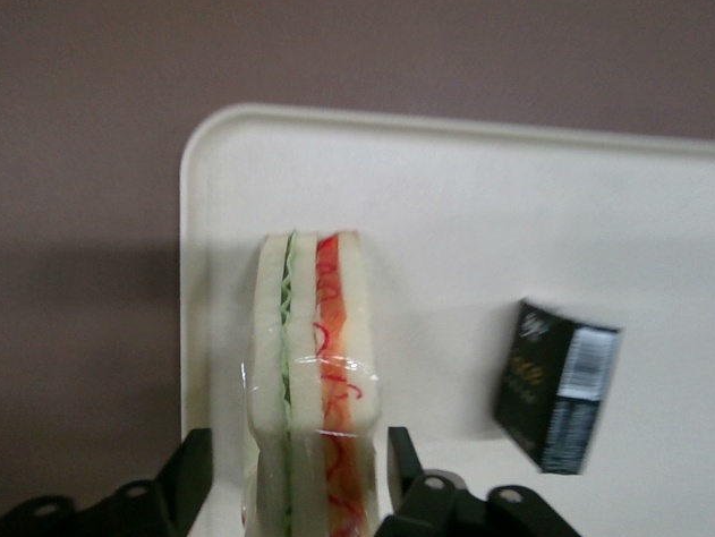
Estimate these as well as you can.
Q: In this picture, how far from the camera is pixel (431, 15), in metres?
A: about 0.229 m
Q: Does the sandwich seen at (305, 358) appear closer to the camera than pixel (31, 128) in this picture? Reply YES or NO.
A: YES
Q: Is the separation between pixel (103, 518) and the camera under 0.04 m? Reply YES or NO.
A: NO
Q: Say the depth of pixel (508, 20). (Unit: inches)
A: about 9.2 in
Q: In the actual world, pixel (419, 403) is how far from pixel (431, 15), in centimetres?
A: about 21.1 cm
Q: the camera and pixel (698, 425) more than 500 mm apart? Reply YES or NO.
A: NO
